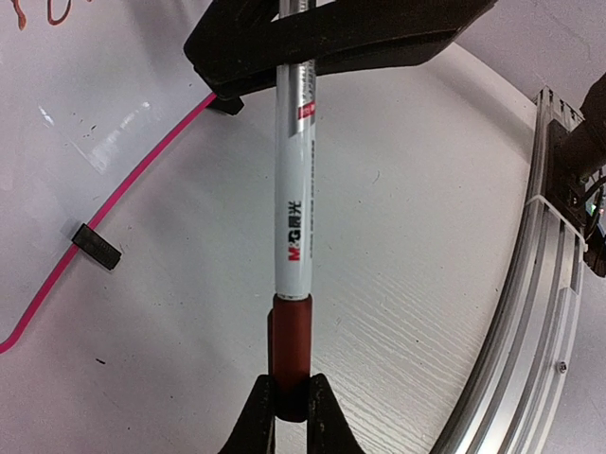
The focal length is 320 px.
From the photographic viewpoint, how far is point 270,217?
22.5 centimetres

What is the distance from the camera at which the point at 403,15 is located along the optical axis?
60 mm

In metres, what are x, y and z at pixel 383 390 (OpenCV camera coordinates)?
(0.057, 0.108, 0.181)

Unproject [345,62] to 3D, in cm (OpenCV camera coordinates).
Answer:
(1.4, -4.5, 8.4)

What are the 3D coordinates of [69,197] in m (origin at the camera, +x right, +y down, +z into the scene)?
(-0.130, -0.014, 0.154)

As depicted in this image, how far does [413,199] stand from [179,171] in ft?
0.617

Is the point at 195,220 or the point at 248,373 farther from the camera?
the point at 195,220

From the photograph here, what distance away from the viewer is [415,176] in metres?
0.270

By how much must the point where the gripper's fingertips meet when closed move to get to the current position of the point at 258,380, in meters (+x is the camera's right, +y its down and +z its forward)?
(-0.011, -0.006, -0.010)

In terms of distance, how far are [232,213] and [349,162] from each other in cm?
10.7

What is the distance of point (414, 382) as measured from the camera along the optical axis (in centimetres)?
18.6

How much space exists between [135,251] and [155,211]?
3.2 centimetres

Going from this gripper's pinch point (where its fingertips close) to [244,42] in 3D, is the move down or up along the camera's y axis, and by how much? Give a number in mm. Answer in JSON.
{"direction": "up", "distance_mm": 95}

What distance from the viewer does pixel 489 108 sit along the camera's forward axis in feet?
1.189

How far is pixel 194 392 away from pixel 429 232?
20.6cm

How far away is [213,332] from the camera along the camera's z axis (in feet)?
0.593

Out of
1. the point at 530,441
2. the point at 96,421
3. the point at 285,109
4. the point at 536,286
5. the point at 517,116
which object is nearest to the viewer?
the point at 285,109

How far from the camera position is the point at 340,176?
25.3cm

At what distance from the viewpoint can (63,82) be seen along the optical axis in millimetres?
133

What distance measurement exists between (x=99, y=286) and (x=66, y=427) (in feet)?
0.314

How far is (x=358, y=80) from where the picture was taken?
322mm

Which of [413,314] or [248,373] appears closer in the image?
[248,373]

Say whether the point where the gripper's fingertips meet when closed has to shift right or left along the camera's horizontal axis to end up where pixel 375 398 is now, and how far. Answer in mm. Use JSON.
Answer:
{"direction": "right", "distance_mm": 50}

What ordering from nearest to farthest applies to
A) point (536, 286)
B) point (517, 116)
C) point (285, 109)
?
1. point (285, 109)
2. point (536, 286)
3. point (517, 116)

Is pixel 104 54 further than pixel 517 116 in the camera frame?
No

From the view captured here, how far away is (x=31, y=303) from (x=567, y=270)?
0.446m

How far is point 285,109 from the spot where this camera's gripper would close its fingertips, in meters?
0.081
